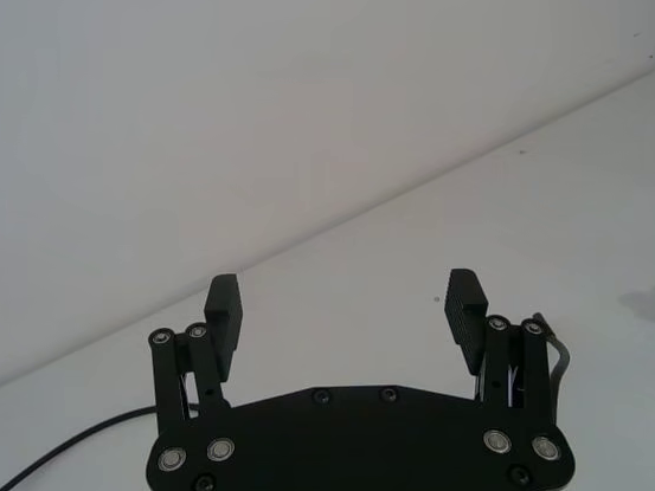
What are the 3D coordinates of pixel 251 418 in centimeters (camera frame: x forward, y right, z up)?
(11.3, -1.9, -4.2)

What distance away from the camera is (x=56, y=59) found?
35.2cm

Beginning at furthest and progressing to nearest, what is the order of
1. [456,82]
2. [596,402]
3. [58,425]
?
[456,82] > [58,425] > [596,402]

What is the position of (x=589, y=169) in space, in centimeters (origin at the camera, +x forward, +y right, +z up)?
(51.7, 29.2, 8.4)

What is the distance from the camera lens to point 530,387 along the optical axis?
13.5 cm

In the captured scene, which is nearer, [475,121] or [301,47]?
[301,47]

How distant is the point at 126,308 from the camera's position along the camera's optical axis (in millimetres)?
469

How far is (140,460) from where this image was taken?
0.349 metres

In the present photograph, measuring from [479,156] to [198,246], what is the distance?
1.256 feet

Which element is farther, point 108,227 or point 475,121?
point 475,121

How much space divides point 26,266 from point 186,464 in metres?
0.382

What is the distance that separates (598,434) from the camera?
27.7 cm

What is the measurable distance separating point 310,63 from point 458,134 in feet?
0.724

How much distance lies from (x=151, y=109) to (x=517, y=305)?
13.83 inches

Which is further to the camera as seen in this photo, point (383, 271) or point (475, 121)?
point (475, 121)

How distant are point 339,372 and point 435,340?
0.084m

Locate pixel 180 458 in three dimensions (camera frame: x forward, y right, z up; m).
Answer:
(0.104, -0.033, -0.048)

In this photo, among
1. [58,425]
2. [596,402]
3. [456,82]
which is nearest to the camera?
[596,402]

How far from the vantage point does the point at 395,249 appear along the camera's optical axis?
0.500 metres

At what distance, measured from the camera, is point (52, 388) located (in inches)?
16.81

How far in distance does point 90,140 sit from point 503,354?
365 mm

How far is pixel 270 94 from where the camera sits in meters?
0.461

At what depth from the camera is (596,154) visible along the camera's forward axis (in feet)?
1.768
